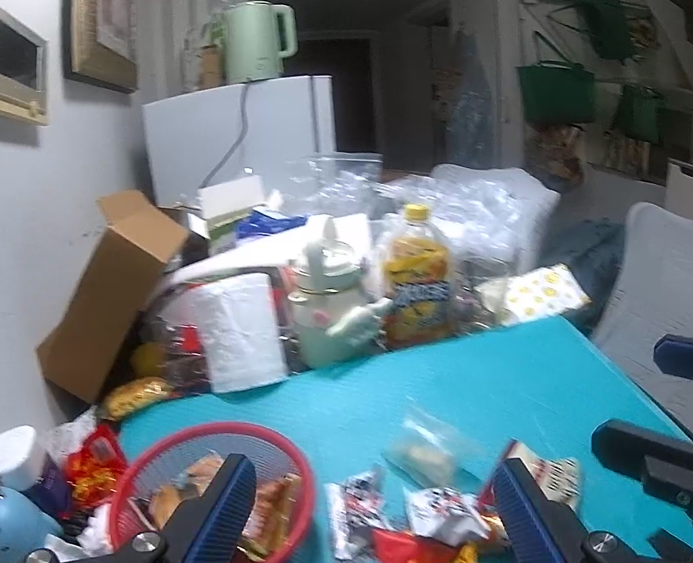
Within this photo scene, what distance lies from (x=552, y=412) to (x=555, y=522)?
1.231ft

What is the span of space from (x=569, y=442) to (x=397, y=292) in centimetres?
27.3

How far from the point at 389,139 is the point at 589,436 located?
11.867ft

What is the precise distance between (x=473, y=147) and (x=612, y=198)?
86.3 cm

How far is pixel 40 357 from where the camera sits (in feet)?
1.381

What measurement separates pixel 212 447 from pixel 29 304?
34.7 cm

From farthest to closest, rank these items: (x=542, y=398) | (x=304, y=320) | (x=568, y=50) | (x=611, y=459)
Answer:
1. (x=568, y=50)
2. (x=304, y=320)
3. (x=542, y=398)
4. (x=611, y=459)

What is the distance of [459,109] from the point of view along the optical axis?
213.7 centimetres

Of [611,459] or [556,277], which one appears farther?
[556,277]

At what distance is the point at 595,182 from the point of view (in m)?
2.028

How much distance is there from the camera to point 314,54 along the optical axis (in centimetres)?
340.6

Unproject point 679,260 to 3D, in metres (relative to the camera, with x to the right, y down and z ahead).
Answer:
(0.605, -0.072, 0.557)

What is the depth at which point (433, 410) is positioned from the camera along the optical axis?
41.1cm

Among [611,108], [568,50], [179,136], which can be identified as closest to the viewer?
[179,136]

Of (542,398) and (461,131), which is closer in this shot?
(542,398)

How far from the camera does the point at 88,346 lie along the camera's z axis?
1.417ft

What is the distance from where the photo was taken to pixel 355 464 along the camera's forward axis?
1.166 feet

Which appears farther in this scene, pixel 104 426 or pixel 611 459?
pixel 104 426

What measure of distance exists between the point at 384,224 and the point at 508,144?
1.648 metres

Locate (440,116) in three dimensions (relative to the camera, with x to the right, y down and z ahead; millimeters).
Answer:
(563, -1055, 2341)

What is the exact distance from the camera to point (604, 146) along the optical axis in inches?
79.32

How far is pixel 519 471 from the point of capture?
0.309 feet

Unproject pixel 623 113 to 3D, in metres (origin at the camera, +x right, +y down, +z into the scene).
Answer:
(1.635, -1.126, 1.887)
